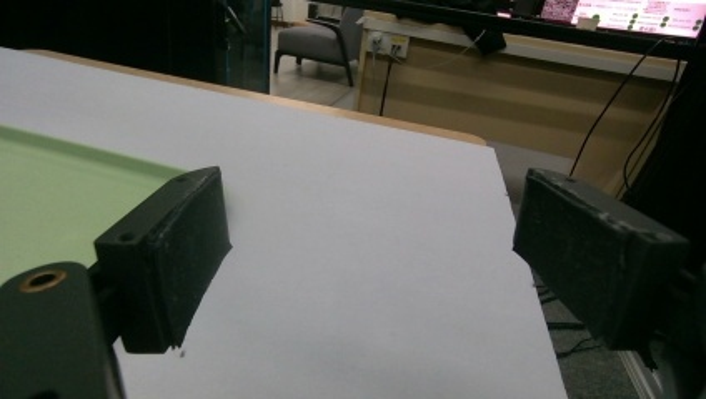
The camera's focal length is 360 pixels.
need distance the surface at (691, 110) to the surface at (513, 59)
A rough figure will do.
58 centimeters

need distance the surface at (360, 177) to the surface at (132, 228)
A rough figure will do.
26 centimeters

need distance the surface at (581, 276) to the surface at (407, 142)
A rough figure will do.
34 centimeters

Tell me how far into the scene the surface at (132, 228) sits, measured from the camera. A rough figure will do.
7 centimeters

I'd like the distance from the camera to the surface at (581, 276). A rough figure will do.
9 centimeters

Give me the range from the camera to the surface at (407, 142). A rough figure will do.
41 centimeters

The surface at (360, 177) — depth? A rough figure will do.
32 centimeters

